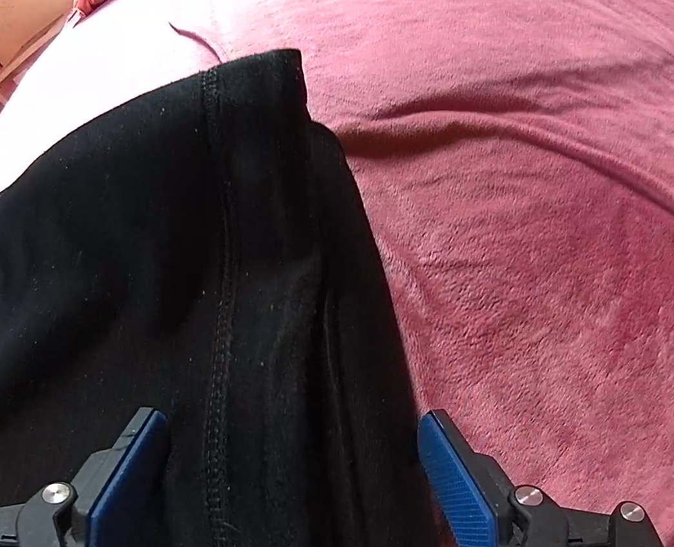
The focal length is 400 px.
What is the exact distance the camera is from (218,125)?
0.505ft

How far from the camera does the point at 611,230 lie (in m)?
0.16

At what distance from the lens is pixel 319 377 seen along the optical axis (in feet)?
0.43

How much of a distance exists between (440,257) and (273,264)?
74 millimetres

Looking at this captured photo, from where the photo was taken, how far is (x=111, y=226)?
167 mm

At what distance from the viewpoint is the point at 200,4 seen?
426mm

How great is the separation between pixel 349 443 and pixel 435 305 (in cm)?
6.9

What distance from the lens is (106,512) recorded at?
0.06 meters

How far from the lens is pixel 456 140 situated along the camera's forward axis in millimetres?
204

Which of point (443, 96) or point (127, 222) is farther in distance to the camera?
point (443, 96)

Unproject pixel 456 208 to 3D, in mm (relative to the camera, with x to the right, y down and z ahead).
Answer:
(58, -32, 185)

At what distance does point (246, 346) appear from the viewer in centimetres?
14.0

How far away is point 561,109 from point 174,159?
0.22 m

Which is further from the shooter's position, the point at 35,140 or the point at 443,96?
the point at 35,140

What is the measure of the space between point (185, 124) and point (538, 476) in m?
0.20

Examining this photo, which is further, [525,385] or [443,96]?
[443,96]

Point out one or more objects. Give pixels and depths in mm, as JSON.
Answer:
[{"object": "folded black pants", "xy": [172, 307], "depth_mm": 161}, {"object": "pink plush blanket", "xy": [585, 217], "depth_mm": 167}]

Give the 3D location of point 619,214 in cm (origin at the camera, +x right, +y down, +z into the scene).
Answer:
(14.5, -3.3, 16.3)
